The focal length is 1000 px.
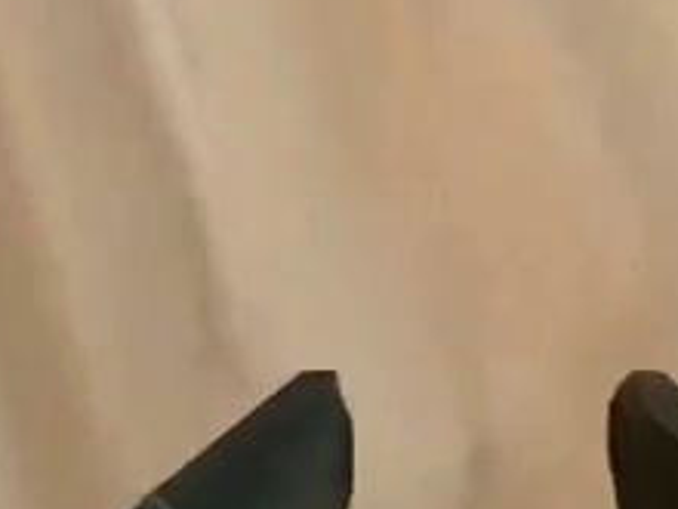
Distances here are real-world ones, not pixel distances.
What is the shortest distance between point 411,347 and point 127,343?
2.93 inches

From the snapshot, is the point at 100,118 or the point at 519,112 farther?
the point at 100,118

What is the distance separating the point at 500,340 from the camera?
0.784 ft

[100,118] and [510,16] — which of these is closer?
[510,16]

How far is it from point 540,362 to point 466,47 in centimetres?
8.2

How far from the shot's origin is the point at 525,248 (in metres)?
0.242

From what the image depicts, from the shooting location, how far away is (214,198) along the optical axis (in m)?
0.265

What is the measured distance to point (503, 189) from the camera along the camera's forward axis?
0.806 ft

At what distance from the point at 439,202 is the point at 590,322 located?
0.047 metres

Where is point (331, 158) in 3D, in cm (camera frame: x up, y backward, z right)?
(2.5, -25.9, -0.2)

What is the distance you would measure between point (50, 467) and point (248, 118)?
103 millimetres

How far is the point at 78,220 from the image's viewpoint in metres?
0.274

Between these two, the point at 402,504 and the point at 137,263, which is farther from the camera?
the point at 137,263

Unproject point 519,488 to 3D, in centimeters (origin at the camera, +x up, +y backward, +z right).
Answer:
(-5.4, -23.2, 4.2)

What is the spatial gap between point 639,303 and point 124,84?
148 millimetres

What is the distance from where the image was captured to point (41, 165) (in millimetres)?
280

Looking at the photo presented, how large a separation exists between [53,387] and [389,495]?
9.3 centimetres

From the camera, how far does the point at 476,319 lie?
0.793 ft

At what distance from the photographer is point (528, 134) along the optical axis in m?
0.247

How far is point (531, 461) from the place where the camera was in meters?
0.232

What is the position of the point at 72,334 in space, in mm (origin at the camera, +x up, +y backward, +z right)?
(-21, -268, -69)
